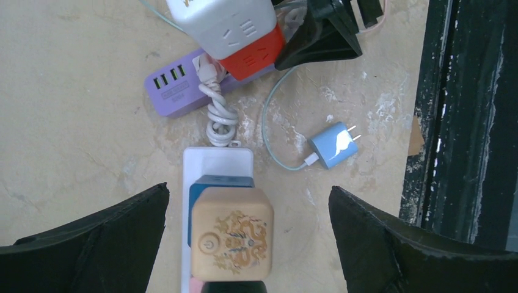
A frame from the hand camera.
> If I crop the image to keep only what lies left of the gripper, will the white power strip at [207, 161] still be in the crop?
Yes.
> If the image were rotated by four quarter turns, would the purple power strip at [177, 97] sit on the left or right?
Left.
